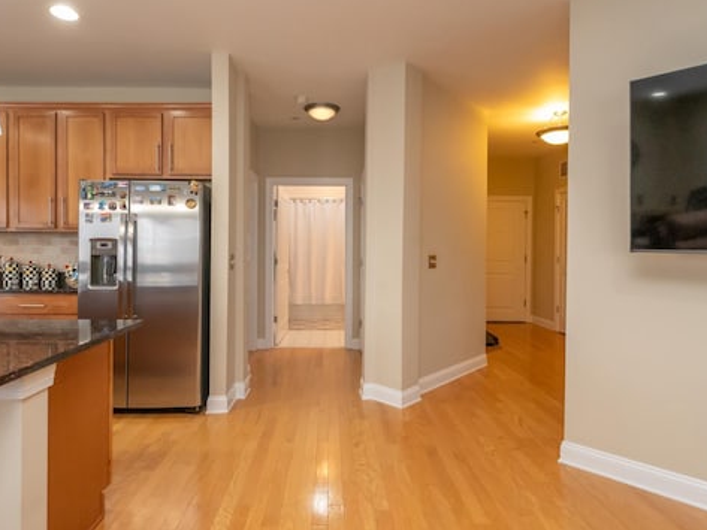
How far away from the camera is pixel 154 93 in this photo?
380cm

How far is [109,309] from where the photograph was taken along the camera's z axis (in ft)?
9.96

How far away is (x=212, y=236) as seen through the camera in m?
3.19

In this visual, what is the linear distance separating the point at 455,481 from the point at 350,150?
3.85m

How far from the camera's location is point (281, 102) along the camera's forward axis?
13.8ft

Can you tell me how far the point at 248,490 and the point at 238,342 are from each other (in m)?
1.43

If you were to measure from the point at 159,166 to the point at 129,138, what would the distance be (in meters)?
0.35

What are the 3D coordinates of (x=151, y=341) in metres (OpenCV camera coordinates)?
(-1.47, 0.55, 3.07)

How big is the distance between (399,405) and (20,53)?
3927mm

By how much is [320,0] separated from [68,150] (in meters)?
2.48

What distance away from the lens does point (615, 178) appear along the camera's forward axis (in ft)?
7.63

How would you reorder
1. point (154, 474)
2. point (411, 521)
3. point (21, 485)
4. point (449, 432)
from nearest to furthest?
point (21, 485)
point (411, 521)
point (154, 474)
point (449, 432)

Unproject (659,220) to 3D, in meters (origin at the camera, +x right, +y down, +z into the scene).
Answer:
(1.47, -0.22, 2.08)

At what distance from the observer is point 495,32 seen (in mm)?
2819

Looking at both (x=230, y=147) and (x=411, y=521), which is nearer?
(x=411, y=521)

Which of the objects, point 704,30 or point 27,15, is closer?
point 704,30

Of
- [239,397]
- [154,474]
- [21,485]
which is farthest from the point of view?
[239,397]

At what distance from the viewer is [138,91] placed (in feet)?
12.4

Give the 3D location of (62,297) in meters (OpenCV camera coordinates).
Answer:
(-2.21, 0.25, 3.16)

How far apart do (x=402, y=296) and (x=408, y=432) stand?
0.98m

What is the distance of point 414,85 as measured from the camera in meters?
3.35

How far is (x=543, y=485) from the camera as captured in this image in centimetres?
225

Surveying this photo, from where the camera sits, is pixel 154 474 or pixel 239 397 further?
pixel 239 397
